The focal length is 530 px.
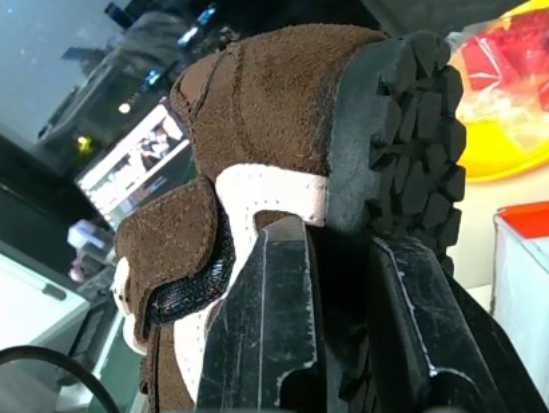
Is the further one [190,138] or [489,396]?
[190,138]

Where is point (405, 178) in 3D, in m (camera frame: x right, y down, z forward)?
(0.028, -0.006, 0.112)

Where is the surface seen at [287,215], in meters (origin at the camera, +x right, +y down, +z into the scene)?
(0.003, 0.002, 0.116)

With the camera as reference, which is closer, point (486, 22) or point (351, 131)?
point (351, 131)

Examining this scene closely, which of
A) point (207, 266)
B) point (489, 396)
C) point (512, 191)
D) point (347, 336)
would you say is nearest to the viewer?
point (489, 396)

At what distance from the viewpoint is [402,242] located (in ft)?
0.307

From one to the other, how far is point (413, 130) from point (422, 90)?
1.1cm

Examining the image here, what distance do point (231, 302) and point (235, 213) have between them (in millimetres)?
55

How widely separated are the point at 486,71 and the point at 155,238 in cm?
35.5

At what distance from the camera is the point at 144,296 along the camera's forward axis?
0.149m

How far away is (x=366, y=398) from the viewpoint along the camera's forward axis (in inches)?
3.86

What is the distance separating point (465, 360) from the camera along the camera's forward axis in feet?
0.207

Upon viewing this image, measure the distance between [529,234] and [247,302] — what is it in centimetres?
23.2

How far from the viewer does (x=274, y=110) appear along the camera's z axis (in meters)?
0.121

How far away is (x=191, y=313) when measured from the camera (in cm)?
13.8

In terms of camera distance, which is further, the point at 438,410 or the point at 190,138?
the point at 190,138

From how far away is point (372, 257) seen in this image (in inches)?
3.73

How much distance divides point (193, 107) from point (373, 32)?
0.167ft

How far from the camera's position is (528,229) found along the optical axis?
0.849 feet

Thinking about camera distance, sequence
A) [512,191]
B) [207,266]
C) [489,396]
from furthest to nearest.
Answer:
[512,191], [207,266], [489,396]

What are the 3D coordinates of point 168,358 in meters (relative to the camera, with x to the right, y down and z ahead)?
(-0.029, 0.042, 0.143)

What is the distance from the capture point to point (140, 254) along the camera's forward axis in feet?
0.504

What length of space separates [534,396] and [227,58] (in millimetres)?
109
